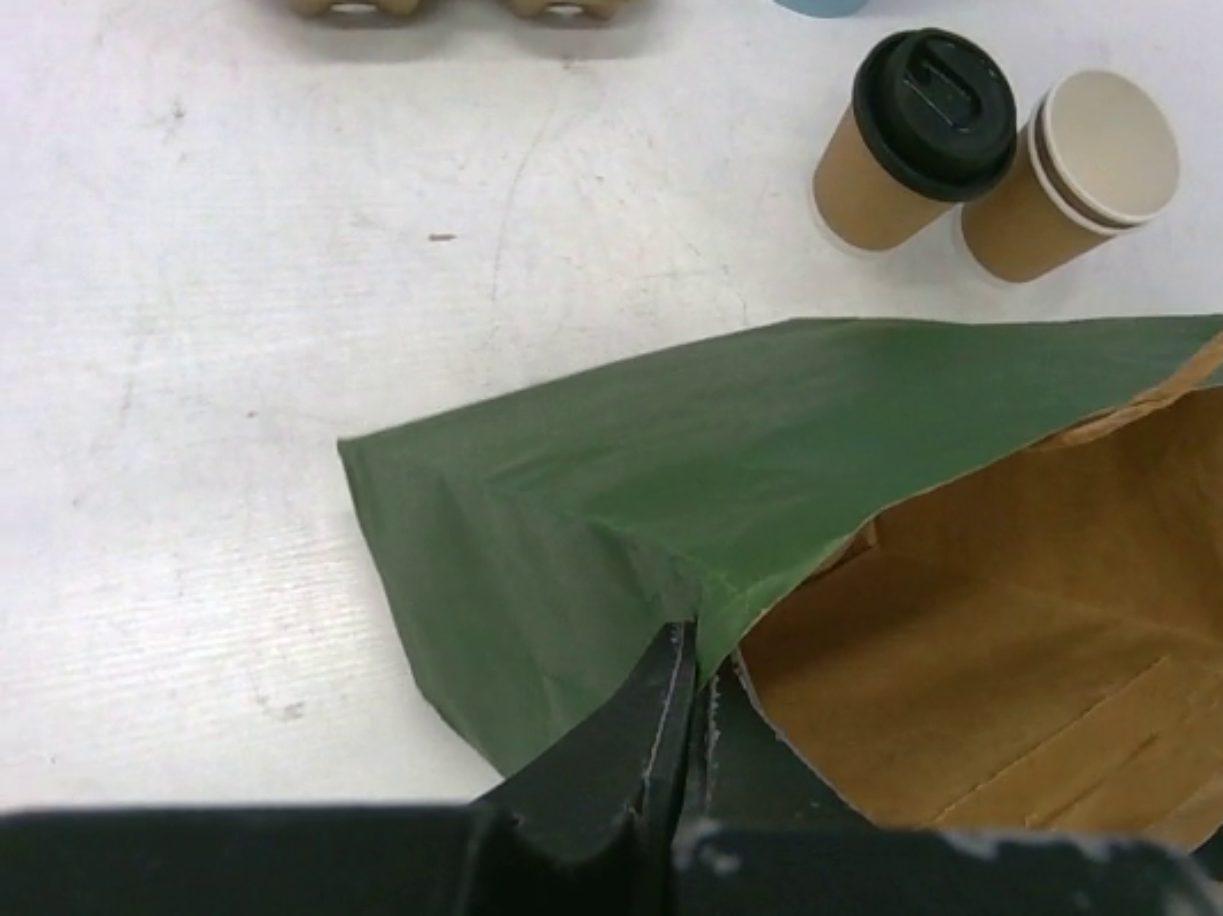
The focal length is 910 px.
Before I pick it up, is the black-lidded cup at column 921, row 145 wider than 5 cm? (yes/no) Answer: yes
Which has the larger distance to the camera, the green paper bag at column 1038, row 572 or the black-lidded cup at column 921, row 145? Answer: Probably the black-lidded cup.
